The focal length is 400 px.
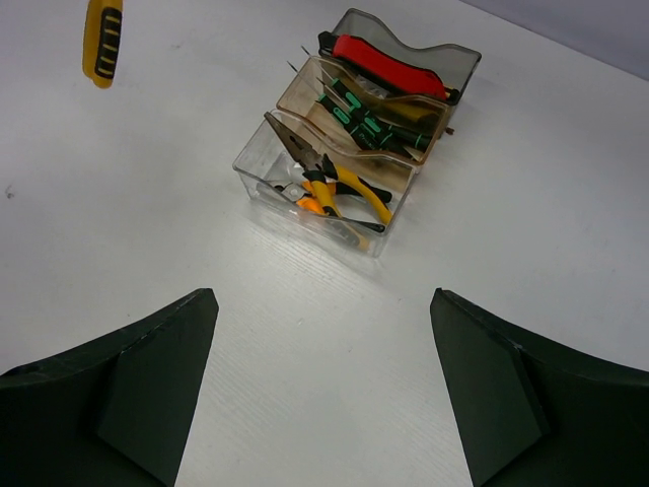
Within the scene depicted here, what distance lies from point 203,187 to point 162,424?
1.205 feet

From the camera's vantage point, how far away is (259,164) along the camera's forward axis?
423 millimetres

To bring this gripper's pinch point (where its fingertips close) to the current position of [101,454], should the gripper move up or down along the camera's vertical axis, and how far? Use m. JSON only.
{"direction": "down", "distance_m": 0.020}

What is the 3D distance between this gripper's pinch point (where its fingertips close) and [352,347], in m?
0.24

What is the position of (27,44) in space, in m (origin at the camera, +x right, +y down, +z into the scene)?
(-0.398, -0.269, 0.537)

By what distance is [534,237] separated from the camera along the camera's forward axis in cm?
40.7

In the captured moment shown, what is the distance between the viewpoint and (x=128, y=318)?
387mm

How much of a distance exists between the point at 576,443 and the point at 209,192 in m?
0.42

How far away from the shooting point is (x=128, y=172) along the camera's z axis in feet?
1.48

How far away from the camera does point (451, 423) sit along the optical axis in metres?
0.34

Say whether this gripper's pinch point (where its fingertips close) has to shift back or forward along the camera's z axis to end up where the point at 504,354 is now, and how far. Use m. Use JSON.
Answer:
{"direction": "back", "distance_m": 0.063}

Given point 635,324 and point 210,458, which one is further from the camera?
point 635,324

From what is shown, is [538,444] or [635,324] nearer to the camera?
[538,444]

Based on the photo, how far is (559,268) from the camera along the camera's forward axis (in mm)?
394

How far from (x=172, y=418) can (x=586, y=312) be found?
397 millimetres

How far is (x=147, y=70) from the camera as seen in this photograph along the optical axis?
512mm

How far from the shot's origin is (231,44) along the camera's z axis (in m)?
0.53

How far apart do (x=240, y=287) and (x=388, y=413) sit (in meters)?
0.18

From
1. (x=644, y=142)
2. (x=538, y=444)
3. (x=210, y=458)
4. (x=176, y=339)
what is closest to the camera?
(x=538, y=444)

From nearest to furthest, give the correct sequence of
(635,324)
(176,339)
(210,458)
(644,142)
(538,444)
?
(538,444)
(176,339)
(210,458)
(635,324)
(644,142)

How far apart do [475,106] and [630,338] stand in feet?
0.96

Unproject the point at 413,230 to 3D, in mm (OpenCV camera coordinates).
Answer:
(96, -11, 415)

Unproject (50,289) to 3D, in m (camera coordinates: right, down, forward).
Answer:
(-0.275, 0.049, 0.401)

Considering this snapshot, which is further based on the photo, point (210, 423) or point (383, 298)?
point (383, 298)

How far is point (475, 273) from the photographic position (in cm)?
39.5

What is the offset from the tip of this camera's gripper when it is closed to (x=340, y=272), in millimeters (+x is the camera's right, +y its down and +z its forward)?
(19, 10, 250)
